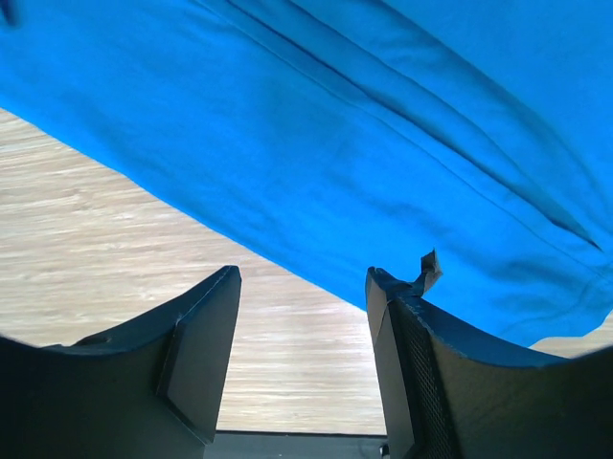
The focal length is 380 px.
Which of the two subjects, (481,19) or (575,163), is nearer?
(481,19)

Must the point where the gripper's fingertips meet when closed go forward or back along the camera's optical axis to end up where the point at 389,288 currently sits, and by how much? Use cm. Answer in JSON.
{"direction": "back", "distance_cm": 3.1}

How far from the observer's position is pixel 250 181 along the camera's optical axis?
0.746ft

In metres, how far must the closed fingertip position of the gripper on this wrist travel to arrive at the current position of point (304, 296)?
0.130

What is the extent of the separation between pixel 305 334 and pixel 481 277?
137 millimetres

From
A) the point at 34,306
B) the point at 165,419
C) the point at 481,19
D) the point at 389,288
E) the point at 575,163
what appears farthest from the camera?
the point at 34,306

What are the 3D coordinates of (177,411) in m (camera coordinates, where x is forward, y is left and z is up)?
(0.082, 0.029, -0.040)

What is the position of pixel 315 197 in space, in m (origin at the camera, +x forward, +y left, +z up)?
(0.228, -0.005, 0.019)

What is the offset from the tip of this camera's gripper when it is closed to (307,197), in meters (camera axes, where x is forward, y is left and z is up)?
(0.079, -0.003, 0.037)

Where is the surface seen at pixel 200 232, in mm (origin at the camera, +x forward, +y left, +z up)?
(257, 74, -3)

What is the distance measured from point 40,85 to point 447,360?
25.1 centimetres

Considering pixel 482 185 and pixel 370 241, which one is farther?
pixel 370 241

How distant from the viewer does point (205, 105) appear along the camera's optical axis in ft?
0.675

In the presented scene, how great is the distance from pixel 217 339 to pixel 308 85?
0.451ft

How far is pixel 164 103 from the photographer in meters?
0.208

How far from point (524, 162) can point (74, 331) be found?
0.378 metres

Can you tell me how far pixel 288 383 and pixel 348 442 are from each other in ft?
0.326

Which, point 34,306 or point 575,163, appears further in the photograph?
point 34,306

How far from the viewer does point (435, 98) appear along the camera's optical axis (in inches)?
7.40

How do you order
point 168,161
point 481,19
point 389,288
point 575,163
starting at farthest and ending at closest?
1. point 168,161
2. point 575,163
3. point 481,19
4. point 389,288

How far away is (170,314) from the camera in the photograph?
0.093 meters

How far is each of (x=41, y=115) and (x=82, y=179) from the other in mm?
44

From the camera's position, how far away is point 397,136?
20.2cm

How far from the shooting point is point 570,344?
0.266m

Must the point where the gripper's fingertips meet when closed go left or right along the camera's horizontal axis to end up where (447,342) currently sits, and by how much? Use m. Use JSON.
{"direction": "right", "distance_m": 0.031}

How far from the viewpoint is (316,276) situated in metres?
0.261

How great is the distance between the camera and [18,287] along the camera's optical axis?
1.032 ft
